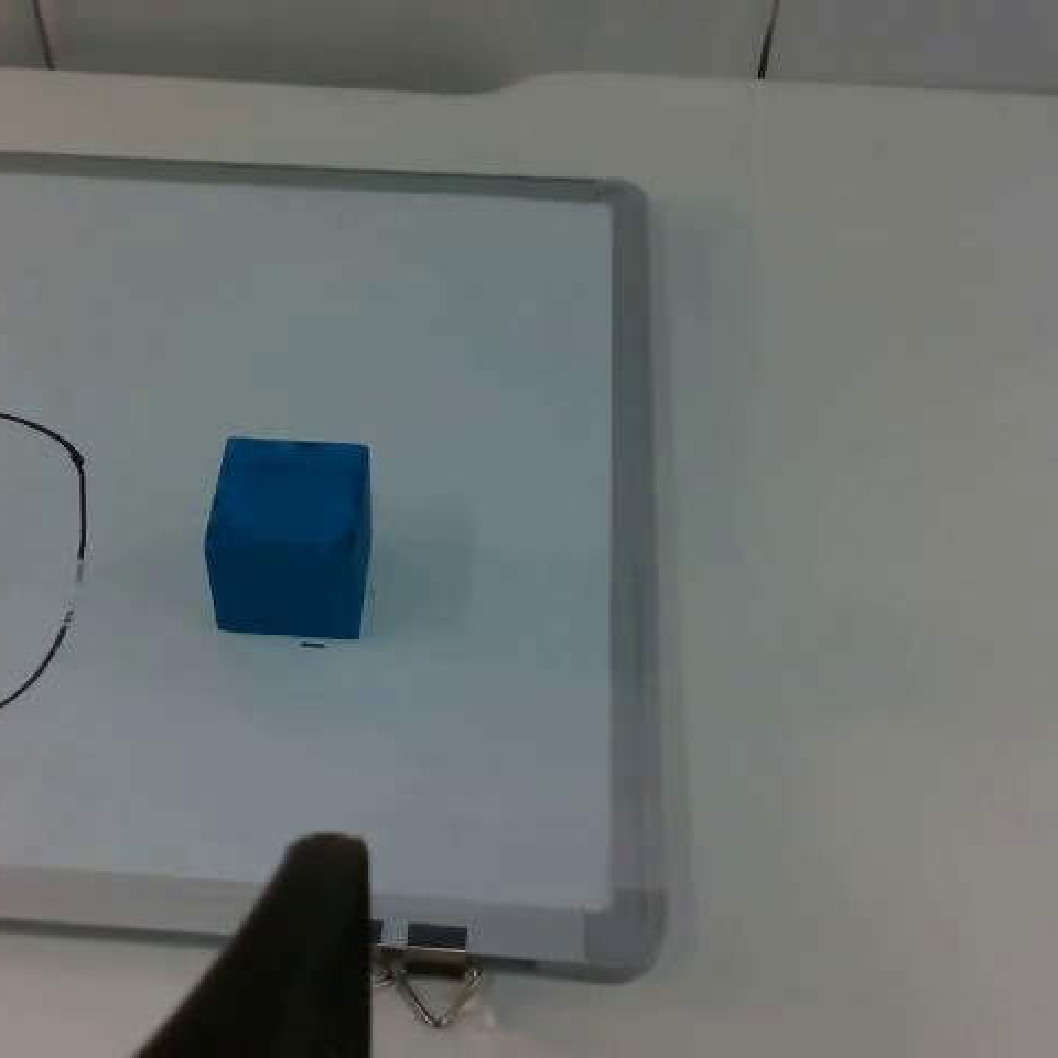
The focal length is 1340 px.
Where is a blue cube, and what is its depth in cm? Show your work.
Location: (289, 516)
Opposite edges: (282, 634), (293, 442)
Apparent size = √((293 - 282)² + (634 - 442)²) = 192 px
Real size ≈ 6.6 cm
Depth = focal length × real size / apparent size = 1340 × 6.6 / 192 = 46.1 cm
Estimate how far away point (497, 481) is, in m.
0.51
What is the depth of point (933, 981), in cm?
39.1
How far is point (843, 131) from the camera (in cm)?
66.4
